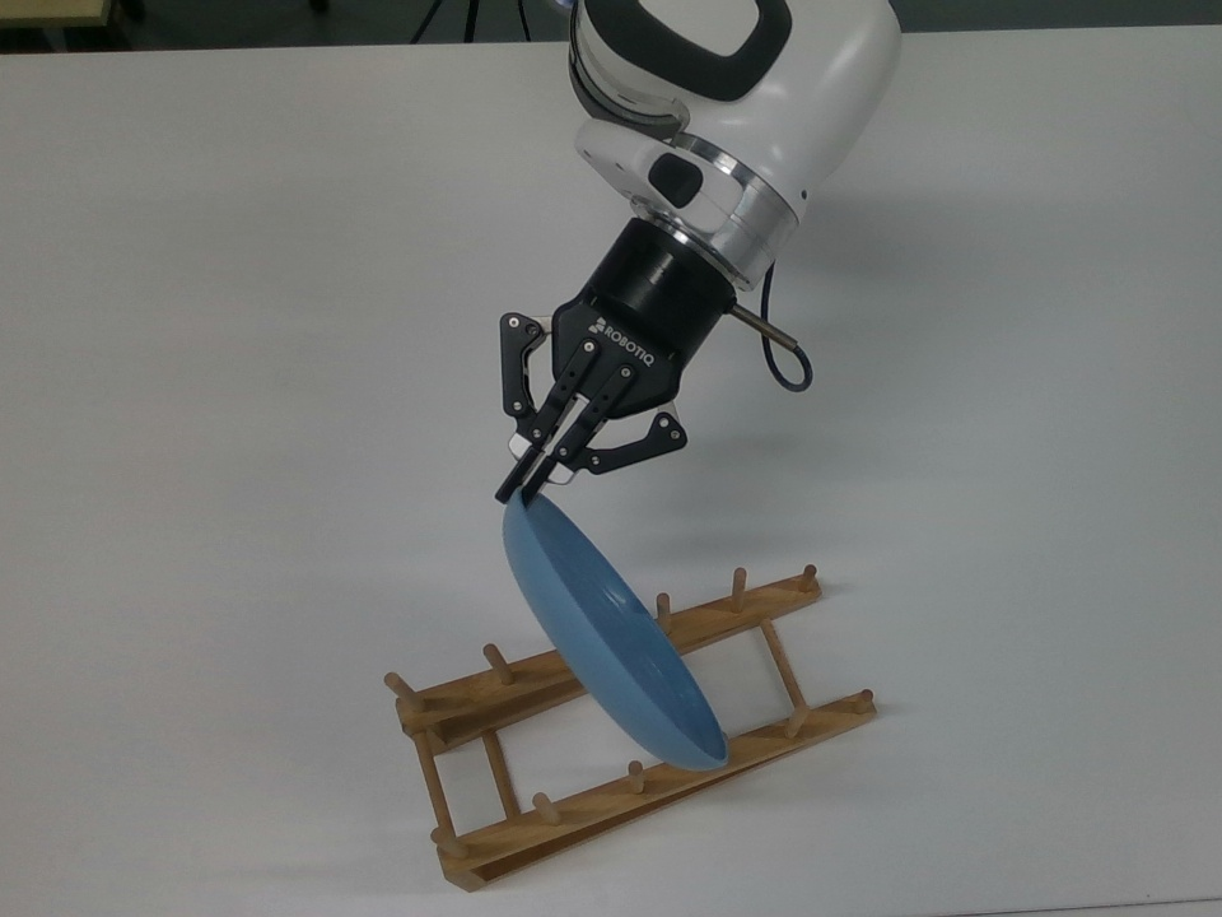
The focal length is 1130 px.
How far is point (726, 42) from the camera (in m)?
0.601
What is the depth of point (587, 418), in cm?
63.6
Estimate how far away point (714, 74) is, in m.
0.609
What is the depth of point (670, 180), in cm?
59.2
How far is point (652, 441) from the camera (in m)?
0.642
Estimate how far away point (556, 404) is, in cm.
63.6
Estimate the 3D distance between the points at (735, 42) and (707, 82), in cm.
2.5
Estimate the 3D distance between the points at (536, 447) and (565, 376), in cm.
4.4
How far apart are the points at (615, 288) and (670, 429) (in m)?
0.085
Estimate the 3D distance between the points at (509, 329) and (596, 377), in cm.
5.6
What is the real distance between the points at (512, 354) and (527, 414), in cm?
3.5
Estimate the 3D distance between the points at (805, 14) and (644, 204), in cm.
13.6
